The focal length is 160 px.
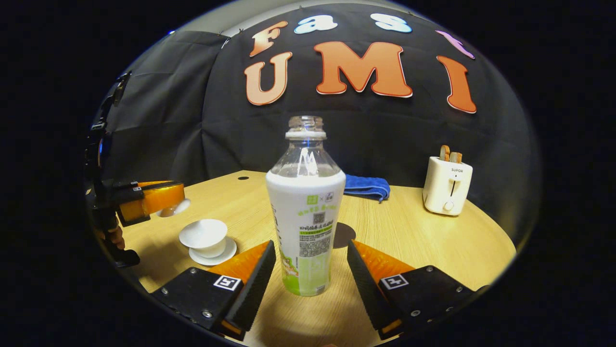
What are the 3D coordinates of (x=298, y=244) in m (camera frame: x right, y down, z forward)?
(-0.008, 0.054, 0.102)

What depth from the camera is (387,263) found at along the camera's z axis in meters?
0.09

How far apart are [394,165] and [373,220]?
0.807ft

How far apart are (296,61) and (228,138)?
508 mm

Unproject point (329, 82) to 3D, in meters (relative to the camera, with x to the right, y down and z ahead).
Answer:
(0.069, -0.356, 0.417)

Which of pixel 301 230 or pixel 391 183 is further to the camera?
pixel 391 183

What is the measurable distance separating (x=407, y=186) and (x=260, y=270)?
51.2cm

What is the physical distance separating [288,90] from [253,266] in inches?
23.31

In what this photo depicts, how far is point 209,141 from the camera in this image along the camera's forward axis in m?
0.70

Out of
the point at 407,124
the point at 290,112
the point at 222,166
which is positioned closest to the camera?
the point at 407,124

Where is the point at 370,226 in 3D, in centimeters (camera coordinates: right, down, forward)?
(12.1, 11.0, 27.2)

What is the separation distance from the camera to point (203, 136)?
693 millimetres

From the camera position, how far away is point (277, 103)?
20.65 inches

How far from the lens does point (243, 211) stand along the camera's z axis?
1.117ft

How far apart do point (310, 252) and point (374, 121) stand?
0.45 metres

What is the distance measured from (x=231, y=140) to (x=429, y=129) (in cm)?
81.6

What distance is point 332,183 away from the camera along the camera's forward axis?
9.0cm

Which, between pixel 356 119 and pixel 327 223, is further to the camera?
pixel 356 119

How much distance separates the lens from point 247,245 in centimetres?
22.5

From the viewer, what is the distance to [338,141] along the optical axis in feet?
1.60

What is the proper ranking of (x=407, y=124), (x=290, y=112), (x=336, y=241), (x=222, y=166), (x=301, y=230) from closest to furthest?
(x=301, y=230) < (x=336, y=241) < (x=407, y=124) < (x=290, y=112) < (x=222, y=166)

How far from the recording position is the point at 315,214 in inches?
3.65

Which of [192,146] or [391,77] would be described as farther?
[192,146]
